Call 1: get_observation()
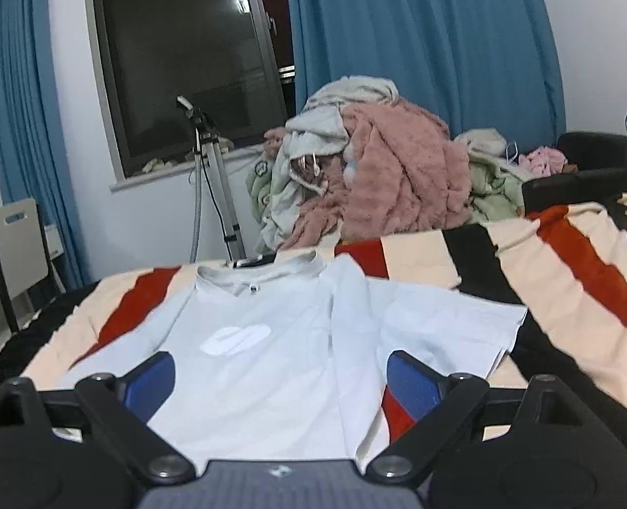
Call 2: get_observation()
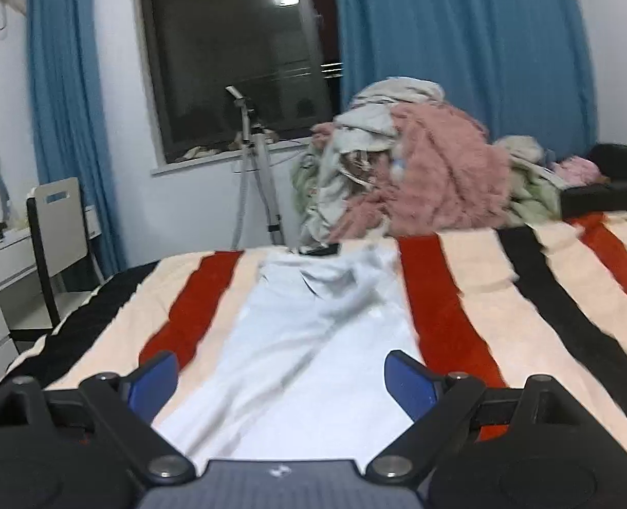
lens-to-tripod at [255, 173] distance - 164 cm
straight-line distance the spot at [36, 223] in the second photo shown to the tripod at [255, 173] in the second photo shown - 94 cm
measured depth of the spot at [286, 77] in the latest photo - 179 cm
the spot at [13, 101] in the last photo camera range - 147 cm
